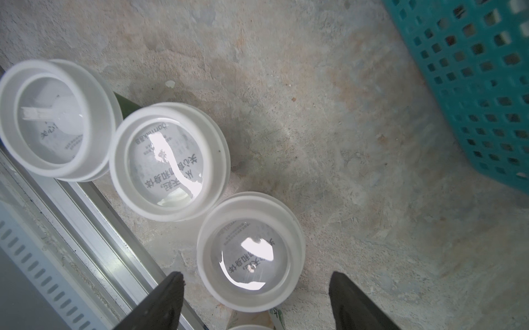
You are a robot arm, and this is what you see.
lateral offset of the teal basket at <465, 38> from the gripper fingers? 11.9 cm to the right, roughly.
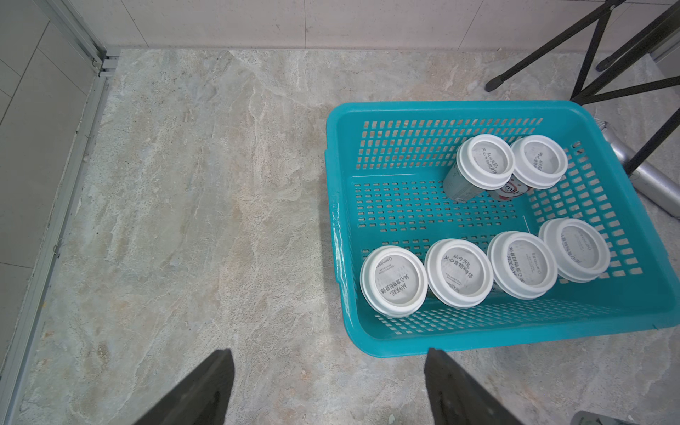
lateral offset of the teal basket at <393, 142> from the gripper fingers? 8.5 cm to the right, roughly.
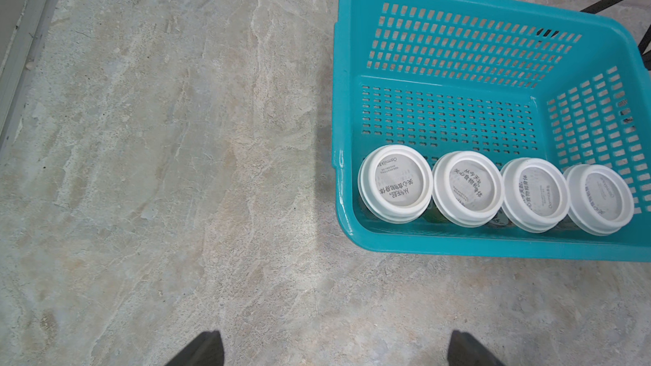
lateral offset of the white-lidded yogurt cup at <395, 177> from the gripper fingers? 5.6 cm to the right, roughly.
